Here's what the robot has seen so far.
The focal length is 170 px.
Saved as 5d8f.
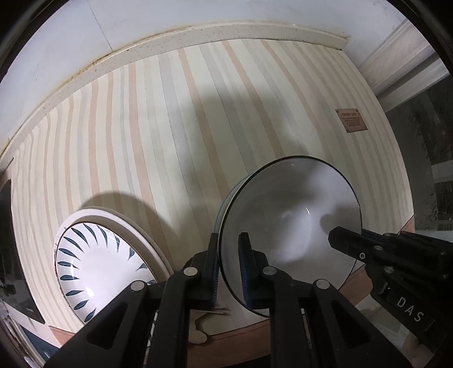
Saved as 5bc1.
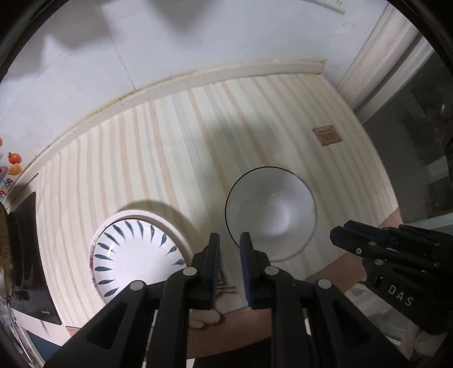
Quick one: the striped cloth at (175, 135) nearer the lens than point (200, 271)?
nope
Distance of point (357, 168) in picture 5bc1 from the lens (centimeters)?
34.9
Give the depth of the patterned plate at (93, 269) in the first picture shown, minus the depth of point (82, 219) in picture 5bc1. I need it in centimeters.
-10.1
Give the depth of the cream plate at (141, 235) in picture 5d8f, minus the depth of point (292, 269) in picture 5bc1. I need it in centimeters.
-12.5
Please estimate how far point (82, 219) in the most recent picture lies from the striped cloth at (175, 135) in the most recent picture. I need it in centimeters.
27.6
